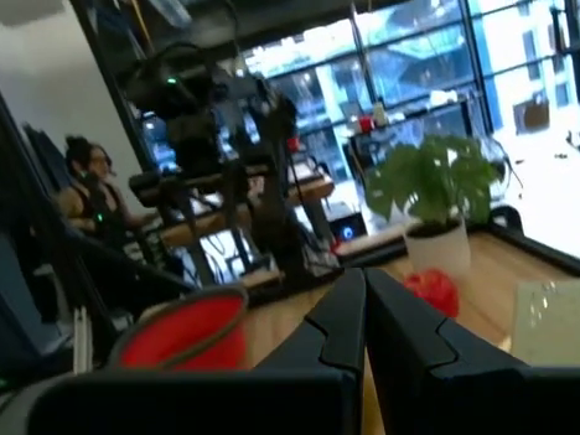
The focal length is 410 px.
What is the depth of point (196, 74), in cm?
55.2
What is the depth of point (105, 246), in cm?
71.4
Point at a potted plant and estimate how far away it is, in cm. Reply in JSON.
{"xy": [431, 180], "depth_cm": 52.2}
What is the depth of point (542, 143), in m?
4.170
